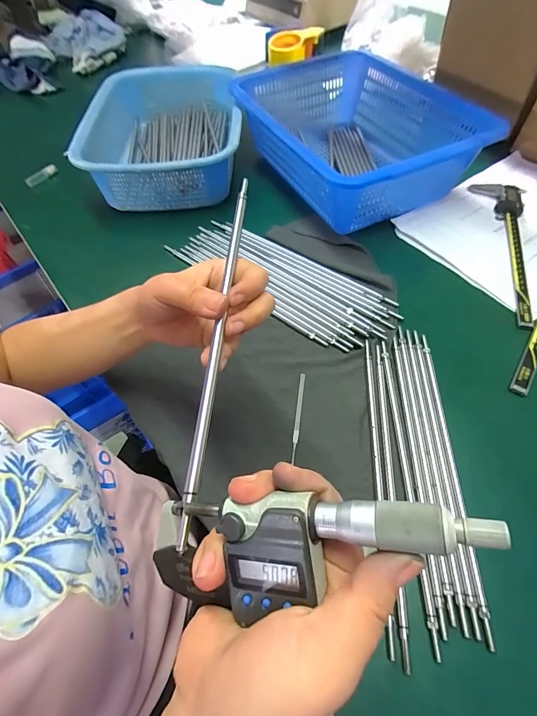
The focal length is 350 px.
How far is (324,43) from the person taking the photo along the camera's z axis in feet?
2.434

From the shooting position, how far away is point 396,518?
13.8cm

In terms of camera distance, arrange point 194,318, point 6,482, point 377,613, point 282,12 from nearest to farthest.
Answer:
point 377,613
point 6,482
point 194,318
point 282,12

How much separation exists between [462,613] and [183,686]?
224mm

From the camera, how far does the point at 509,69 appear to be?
0.602 m

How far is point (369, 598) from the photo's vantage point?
0.131m

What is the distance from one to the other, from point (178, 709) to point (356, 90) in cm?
80.0

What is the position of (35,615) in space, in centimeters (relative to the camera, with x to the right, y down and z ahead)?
(-11.6, 12.8, 17.5)

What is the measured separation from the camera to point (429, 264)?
0.480 metres

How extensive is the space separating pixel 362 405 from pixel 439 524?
0.243 metres

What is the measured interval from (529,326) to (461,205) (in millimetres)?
233

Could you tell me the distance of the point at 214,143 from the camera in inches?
22.81

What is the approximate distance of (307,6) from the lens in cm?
75.3

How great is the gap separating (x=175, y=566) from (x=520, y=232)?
57.9 centimetres

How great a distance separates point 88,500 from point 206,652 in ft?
0.461

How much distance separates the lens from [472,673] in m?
0.251

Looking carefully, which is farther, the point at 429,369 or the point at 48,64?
the point at 48,64

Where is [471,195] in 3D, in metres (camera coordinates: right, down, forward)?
(0.312, -0.250, 0.542)

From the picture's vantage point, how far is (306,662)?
0.416 ft

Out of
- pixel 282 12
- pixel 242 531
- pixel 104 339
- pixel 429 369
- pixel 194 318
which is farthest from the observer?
pixel 282 12

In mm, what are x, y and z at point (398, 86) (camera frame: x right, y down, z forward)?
(208, -434, 564)

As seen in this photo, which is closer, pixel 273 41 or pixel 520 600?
pixel 520 600

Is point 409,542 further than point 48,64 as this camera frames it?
No
